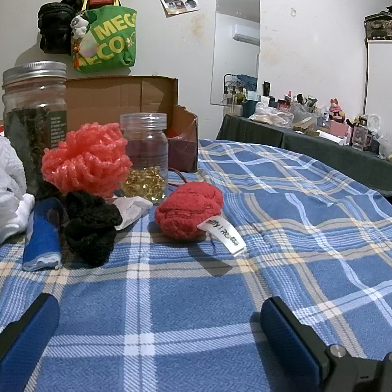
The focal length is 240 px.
Operator: would the black scrunchie located at 90,227 be more than 6cm across
Answer yes or no.
Robot: no
Operator: What is the Euclidean distance between the coral puff located at 86,160 and the small jar located at 145,156? Roughly is fine.
Robot: The vector from the coral puff located at 86,160 to the small jar located at 145,156 has a length of 7cm.
